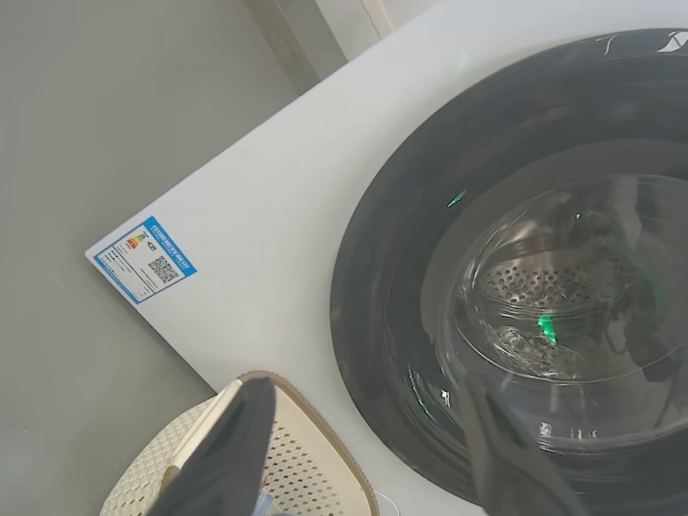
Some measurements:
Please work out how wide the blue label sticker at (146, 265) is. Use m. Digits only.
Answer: 0.064
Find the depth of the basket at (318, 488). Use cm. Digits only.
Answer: 58.6
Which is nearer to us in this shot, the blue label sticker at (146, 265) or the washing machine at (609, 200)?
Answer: washing machine
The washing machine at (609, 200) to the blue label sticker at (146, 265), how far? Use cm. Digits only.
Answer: 42.8
